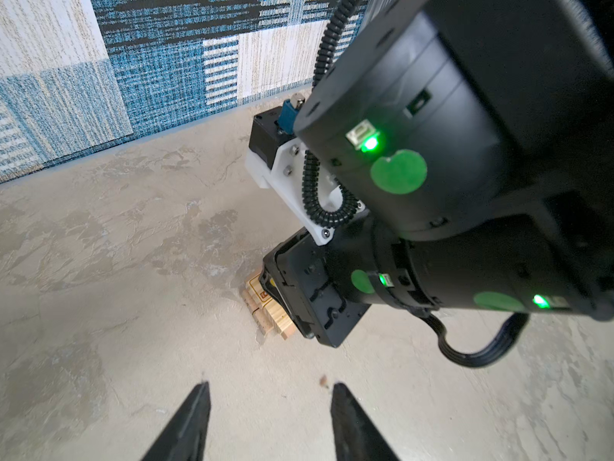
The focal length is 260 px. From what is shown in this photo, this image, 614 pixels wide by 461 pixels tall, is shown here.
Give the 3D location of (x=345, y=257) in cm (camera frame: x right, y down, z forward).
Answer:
(2.2, 1.5, 16.1)

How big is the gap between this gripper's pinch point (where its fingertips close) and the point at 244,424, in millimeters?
201

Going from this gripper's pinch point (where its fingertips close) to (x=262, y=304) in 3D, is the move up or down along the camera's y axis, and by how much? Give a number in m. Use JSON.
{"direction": "down", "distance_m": 0.023}

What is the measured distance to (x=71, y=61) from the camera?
280 mm

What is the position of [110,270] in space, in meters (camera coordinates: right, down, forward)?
(-0.228, 0.044, 0.272)

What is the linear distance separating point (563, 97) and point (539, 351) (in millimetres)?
432

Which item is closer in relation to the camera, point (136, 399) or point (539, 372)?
point (136, 399)

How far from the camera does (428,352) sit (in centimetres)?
33.9

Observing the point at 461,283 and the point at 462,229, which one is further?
the point at 461,283

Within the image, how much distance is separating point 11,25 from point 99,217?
0.207m

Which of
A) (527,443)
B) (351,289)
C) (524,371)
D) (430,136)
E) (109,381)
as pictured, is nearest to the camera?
(430,136)

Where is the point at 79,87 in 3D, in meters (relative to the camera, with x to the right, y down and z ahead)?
(-0.305, -0.180, 0.301)

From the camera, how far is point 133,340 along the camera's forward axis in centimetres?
24.8

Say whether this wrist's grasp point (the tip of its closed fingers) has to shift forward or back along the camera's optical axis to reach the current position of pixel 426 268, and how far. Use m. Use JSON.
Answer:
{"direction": "forward", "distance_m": 0.030}

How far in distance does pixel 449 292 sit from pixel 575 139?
6.6cm

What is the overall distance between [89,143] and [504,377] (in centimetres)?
63.7

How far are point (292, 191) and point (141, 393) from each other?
230 millimetres

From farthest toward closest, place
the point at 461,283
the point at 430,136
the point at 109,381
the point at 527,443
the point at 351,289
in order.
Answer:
the point at 527,443
the point at 109,381
the point at 351,289
the point at 461,283
the point at 430,136

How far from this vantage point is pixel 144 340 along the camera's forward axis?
251mm

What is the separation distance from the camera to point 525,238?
0.314ft

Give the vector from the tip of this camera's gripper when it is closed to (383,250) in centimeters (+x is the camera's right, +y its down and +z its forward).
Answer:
(5.2, -3.9, 4.5)

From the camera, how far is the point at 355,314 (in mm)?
181

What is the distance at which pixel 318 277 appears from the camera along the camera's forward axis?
0.556 feet

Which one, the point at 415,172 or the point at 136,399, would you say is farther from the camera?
the point at 136,399

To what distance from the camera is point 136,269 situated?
282 millimetres

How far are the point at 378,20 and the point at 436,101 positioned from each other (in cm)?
3.7

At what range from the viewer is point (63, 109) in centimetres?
30.3
